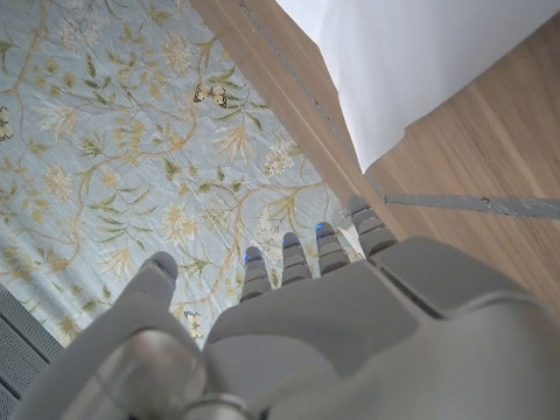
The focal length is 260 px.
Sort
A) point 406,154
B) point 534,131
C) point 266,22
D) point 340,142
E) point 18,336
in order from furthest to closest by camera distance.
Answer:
point 18,336 > point 340,142 > point 266,22 > point 406,154 > point 534,131

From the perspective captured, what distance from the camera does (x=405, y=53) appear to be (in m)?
0.150

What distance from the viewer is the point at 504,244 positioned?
0.251 meters

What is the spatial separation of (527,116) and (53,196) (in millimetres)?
870

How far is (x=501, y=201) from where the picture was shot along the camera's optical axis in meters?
0.221

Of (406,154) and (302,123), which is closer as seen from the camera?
(406,154)

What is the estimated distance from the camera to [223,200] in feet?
2.224

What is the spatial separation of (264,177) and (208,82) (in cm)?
25.7

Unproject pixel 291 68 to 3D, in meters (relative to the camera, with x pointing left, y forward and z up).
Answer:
(-0.016, 0.398, 0.196)

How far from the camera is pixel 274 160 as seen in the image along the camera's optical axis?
0.677 meters

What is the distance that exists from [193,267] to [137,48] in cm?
51.8

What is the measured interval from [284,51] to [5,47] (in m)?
0.709

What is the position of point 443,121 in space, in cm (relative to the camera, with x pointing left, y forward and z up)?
(-13.4, 22.0, 6.6)

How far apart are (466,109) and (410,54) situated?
80mm

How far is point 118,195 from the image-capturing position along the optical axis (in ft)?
2.156

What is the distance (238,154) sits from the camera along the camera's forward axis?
0.670 metres

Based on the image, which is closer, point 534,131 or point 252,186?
point 534,131

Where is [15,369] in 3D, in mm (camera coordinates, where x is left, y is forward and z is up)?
(1211, 1147, -669)

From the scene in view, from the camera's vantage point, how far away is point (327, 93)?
1.174 feet

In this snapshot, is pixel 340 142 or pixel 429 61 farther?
pixel 340 142

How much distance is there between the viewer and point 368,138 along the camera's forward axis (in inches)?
8.72

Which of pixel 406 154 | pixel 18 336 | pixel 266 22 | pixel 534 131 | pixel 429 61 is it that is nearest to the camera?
pixel 429 61

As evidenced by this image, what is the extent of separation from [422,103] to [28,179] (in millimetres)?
862
